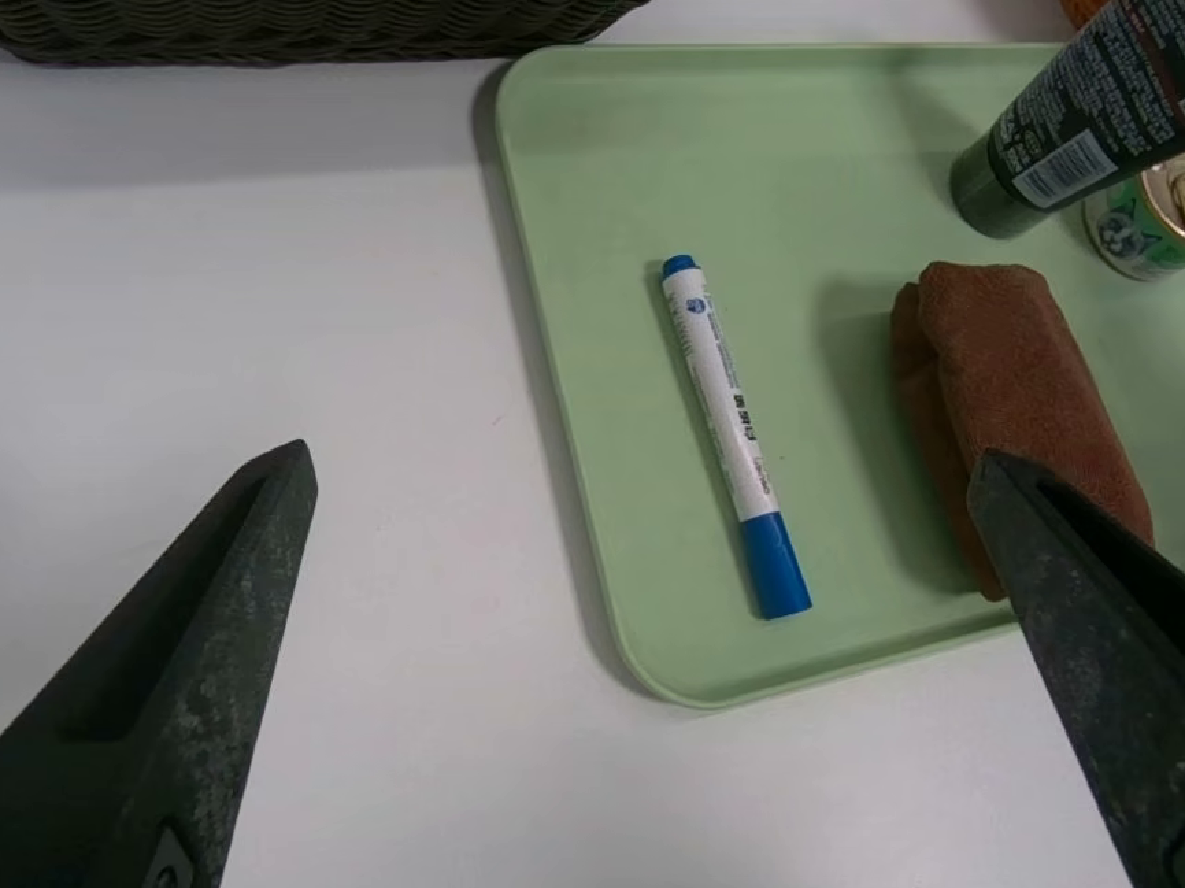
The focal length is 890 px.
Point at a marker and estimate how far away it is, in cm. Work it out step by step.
Position in the image: (732, 411)
Endpoints: (669, 259), (788, 616)
Size in the image = √((788 - 669)² + (616 - 259)²) = 376 px
True size ≈ 14.3 cm
Depth = focal length · true size / size in the image = 890 · 14.3 / 376 = 33.8 cm
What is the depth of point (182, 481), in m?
0.291
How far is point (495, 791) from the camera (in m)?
0.293
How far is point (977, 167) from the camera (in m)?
0.391
